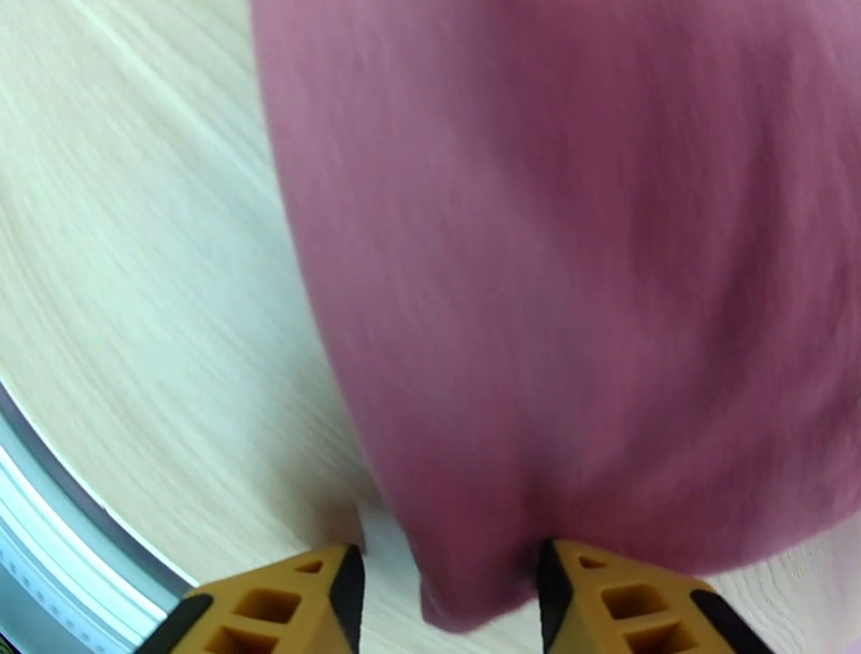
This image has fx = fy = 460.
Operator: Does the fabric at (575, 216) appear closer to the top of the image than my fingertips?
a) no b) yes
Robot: b) yes
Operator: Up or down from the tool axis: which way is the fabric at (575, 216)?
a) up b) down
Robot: a) up
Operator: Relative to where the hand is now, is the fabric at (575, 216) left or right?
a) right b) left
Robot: a) right
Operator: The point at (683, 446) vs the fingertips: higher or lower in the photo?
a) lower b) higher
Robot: b) higher
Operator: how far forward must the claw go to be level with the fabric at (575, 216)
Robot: 0.012 m
